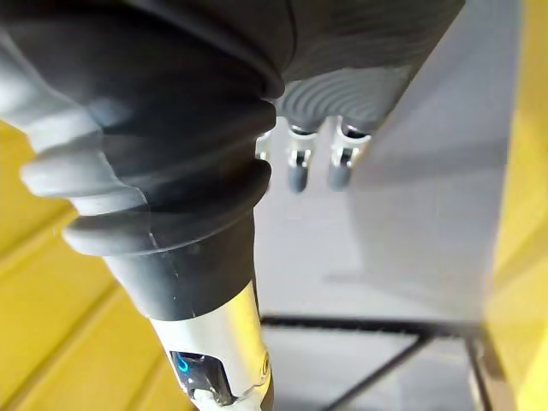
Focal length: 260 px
How far away does the surface at (228, 269) sit from the point where this was shot? Answer in cm. -> The z-distance from the camera to the surface at (228, 269) is 7.8 cm.
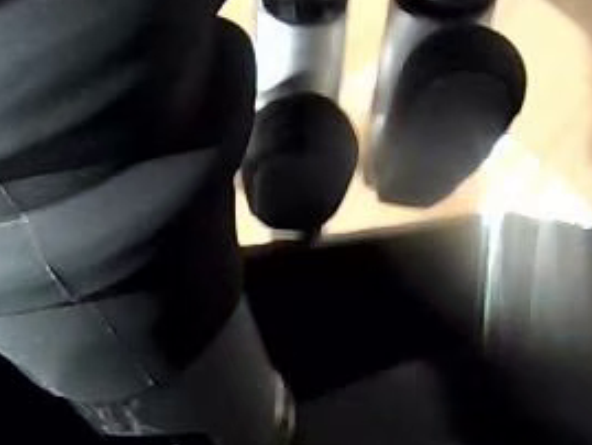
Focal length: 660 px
How far away does the surface at (227, 366) sit from the point where this was shot? Answer in cm. -> The z-distance from the camera to the surface at (227, 366) is 8.4 cm.
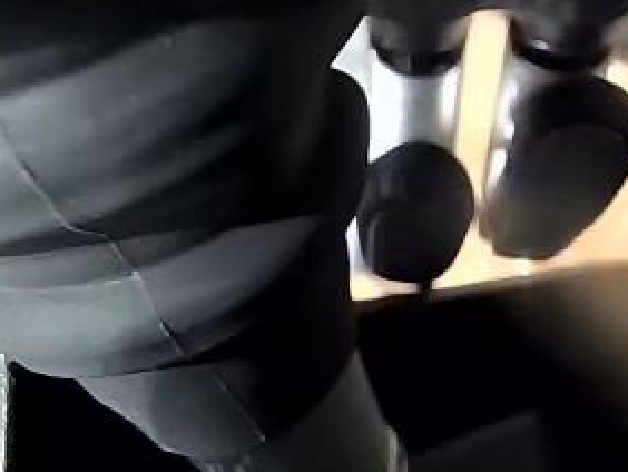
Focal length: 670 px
How far away does the surface at (591, 101) sit from the point where this was shot? Answer in cm. -> The z-distance from the camera to the surface at (591, 101) is 11.7 cm.
